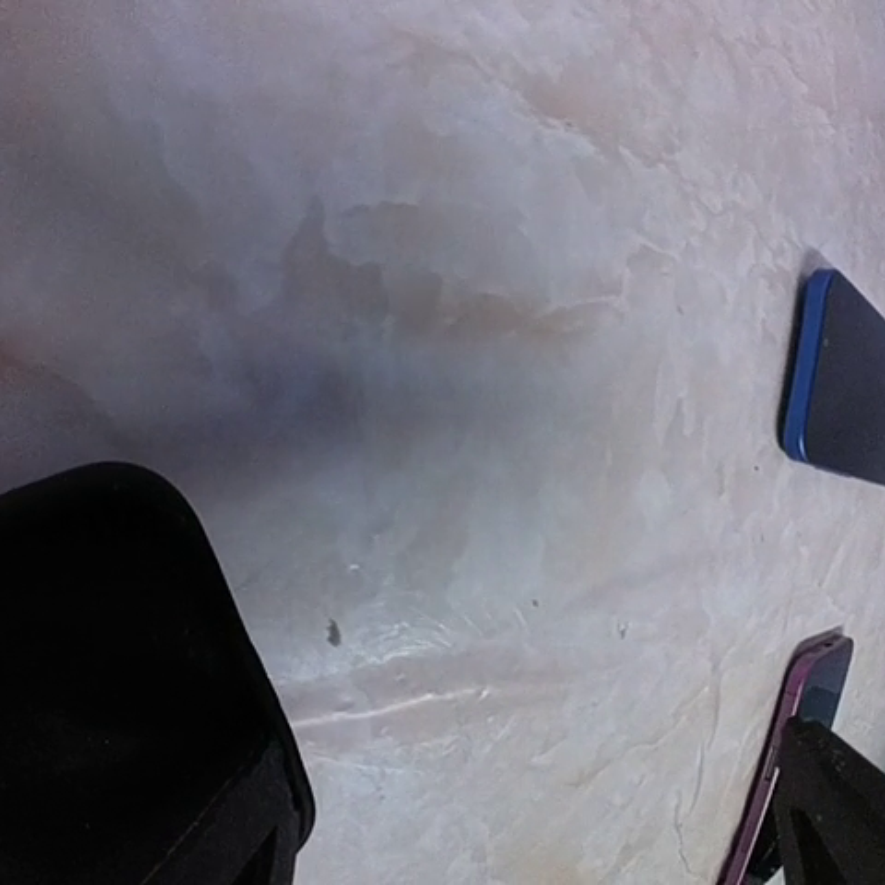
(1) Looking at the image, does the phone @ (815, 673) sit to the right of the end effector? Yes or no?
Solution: yes
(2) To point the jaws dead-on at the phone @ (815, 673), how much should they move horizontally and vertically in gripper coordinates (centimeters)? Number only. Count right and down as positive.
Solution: [13.0, 12.1]
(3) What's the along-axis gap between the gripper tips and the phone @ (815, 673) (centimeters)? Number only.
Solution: 12.7
